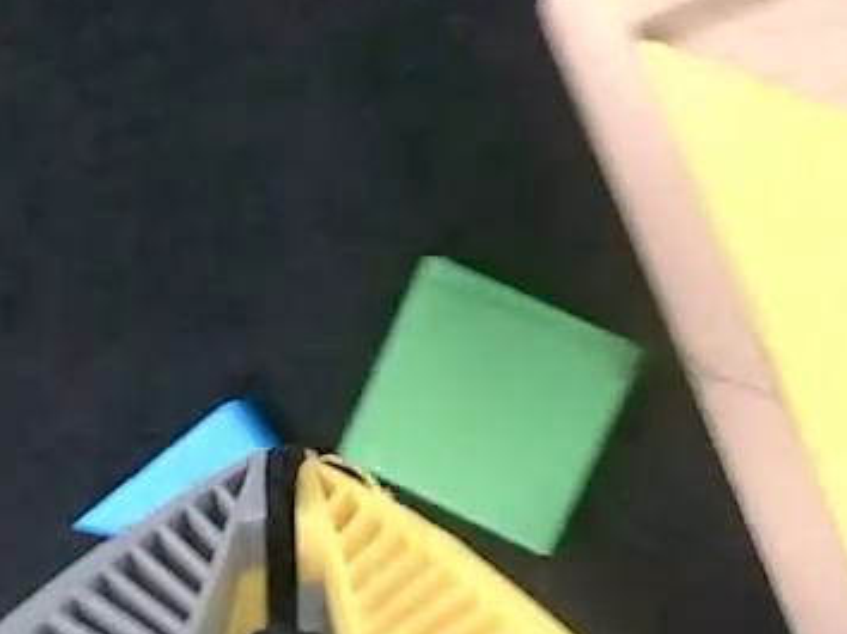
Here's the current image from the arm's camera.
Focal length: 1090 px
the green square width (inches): 1.4
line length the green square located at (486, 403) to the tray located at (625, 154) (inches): 1.7
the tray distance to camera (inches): 6.4
